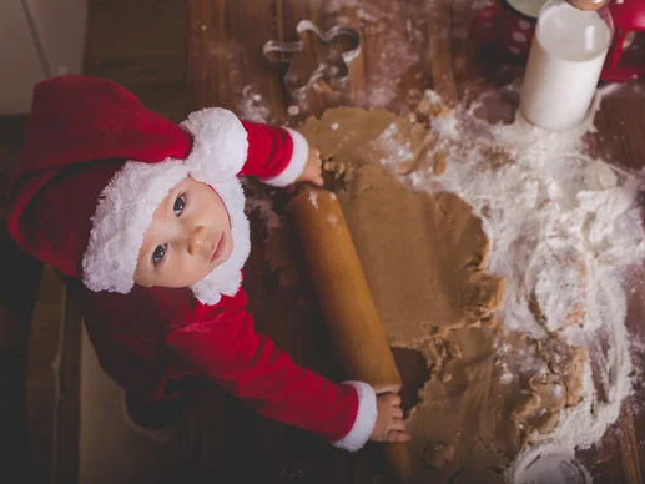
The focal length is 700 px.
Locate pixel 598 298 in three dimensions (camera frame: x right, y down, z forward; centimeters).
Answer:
(37, 8, 95)

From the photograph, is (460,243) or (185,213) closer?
(185,213)

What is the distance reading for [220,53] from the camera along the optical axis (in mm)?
1171

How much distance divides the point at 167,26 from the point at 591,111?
1.36 meters

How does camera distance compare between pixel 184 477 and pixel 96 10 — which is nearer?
pixel 184 477

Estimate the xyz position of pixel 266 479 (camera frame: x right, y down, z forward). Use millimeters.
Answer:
(-70, 297, 877)

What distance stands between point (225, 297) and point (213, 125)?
213 mm

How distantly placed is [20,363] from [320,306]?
0.56m

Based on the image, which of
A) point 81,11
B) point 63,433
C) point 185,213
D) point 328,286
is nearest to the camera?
point 185,213

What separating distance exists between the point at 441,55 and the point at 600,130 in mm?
278

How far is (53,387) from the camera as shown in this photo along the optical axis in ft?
3.77

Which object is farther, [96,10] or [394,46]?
[96,10]

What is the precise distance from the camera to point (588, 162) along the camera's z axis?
40.8 inches

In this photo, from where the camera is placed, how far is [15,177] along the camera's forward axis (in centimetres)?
74

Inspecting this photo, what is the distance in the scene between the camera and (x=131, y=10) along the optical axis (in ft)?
6.79

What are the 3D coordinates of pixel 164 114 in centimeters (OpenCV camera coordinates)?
(-43, -35, 191)

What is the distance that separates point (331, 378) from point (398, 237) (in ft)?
0.73

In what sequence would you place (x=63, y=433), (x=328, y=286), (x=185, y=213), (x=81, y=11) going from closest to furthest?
1. (x=185, y=213)
2. (x=328, y=286)
3. (x=63, y=433)
4. (x=81, y=11)

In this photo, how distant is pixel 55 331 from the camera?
3.75 ft

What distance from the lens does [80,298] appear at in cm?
118

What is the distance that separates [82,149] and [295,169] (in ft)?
1.22

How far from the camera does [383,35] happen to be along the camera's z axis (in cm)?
118

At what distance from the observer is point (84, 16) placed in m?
2.04
